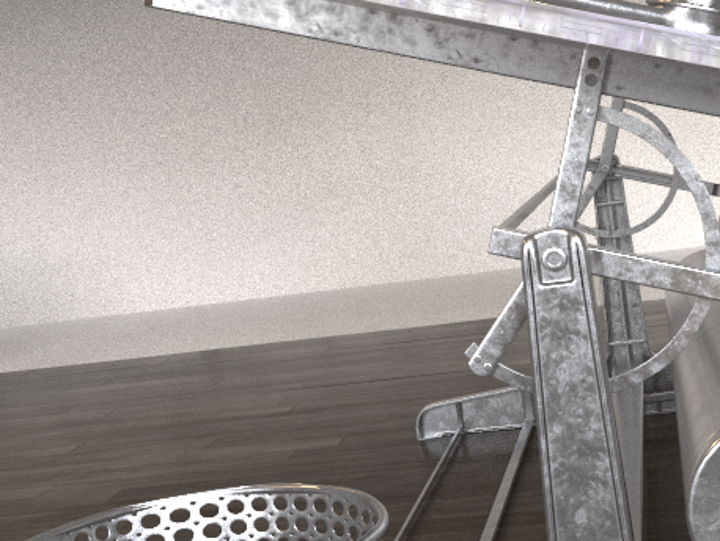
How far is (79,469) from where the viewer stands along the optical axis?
3356 mm

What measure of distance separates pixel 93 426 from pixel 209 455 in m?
0.70

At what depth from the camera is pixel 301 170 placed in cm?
653

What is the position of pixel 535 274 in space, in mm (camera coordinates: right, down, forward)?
(165, 4, 1302)

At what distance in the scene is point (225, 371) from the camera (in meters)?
4.53

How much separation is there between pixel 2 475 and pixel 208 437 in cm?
49

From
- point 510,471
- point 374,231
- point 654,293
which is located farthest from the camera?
point 374,231

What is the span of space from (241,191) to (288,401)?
2.90m

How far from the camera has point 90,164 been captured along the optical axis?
6.74 metres

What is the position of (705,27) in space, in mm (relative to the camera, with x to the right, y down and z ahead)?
(336, -237, 1338)

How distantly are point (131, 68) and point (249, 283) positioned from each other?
115cm

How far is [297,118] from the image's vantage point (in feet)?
21.3

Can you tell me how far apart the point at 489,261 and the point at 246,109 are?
4.40 feet

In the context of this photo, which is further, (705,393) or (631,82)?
(705,393)

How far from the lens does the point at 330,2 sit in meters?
1.38

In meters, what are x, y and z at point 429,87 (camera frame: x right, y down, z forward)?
(0.32, -0.84, 6.36)

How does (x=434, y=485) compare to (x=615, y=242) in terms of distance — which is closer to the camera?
(x=434, y=485)

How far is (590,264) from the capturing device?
130cm

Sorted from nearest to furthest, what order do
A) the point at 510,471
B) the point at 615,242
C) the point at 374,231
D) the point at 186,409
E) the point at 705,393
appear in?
the point at 705,393
the point at 510,471
the point at 615,242
the point at 186,409
the point at 374,231

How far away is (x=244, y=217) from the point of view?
6.61 metres

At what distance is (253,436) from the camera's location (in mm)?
3435

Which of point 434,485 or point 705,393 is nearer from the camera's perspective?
point 705,393

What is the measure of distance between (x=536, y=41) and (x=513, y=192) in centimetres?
503
